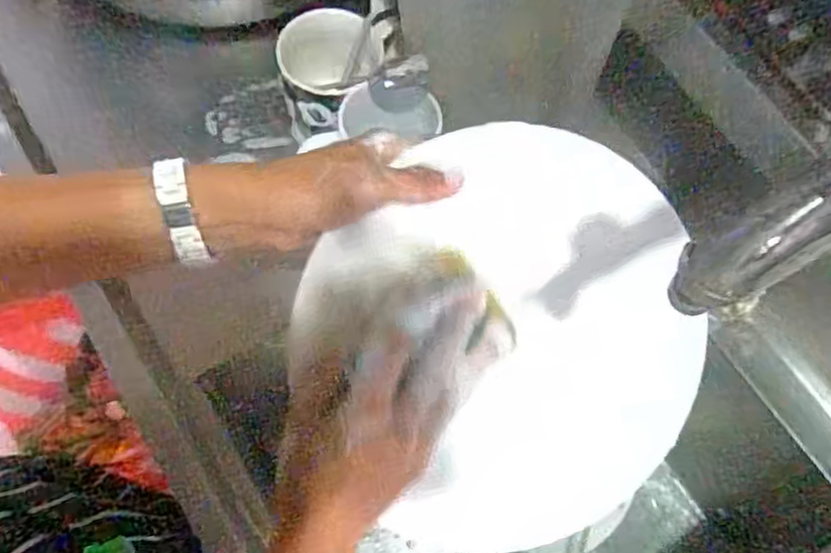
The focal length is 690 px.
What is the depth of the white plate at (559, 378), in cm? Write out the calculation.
Edges: (495, 121), (495, 552)
Real size ≈ 26.8 cm
Size in the image = 552 − 121 = 431 px
Distance from the camera = focal length × real size ÷ size in the image = 690 × 26.8 ÷ 431 = 42.9 cm
